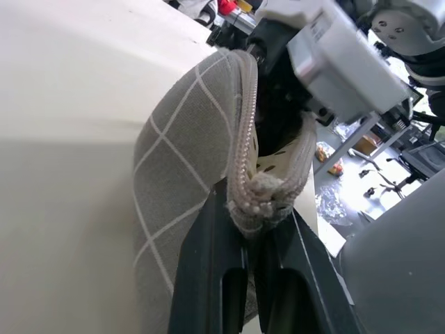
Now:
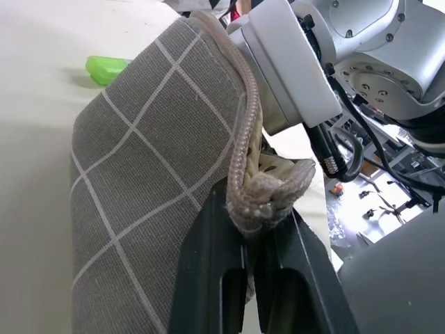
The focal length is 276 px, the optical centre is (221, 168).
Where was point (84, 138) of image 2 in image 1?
moved
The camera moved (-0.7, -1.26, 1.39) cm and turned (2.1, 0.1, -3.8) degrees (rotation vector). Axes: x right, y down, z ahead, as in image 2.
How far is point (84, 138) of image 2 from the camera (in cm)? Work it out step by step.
Match in image 1: it moved, so can't triangulate
Depth ≈ 14.5 cm
